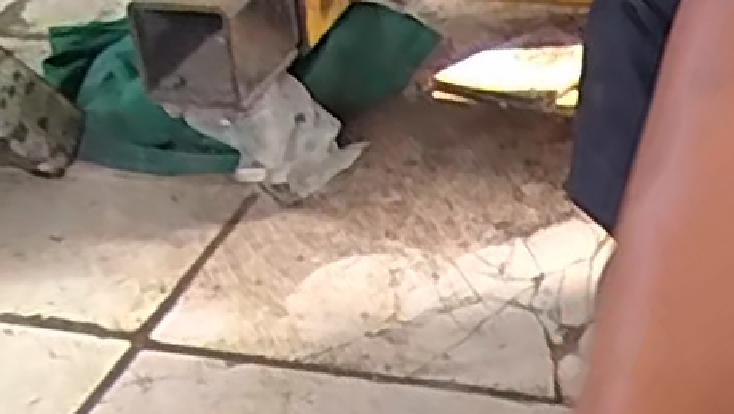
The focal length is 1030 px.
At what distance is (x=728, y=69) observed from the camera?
31.1 centimetres

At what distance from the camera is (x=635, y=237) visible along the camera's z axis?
0.32m

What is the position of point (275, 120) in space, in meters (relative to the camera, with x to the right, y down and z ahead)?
(-0.057, -0.053, 0.651)

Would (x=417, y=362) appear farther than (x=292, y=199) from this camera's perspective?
No

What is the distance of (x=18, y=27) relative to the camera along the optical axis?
1020 mm

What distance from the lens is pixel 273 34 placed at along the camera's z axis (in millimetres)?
642

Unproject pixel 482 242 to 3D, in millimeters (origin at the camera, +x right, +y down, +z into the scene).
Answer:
(74, 23, 653)

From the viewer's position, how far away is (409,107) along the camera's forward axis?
2.700 ft

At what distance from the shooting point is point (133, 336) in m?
0.59

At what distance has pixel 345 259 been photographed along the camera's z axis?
2.128ft

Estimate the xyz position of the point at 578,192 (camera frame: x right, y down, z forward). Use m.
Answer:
(0.090, -0.006, 0.432)

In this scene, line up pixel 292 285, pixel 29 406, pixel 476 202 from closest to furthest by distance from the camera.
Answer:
pixel 29 406, pixel 292 285, pixel 476 202

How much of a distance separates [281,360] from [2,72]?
10.37 inches

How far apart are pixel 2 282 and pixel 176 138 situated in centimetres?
16.3

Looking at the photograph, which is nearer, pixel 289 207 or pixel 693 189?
pixel 693 189

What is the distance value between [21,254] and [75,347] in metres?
0.11

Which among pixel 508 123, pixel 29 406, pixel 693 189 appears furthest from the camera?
pixel 508 123

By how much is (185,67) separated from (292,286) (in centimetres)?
14.9

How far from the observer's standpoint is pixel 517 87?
839mm

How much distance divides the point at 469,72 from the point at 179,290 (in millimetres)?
342

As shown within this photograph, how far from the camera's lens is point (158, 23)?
614 mm

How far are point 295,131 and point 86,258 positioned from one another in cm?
15.3

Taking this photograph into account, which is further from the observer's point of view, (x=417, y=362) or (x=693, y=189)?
(x=417, y=362)
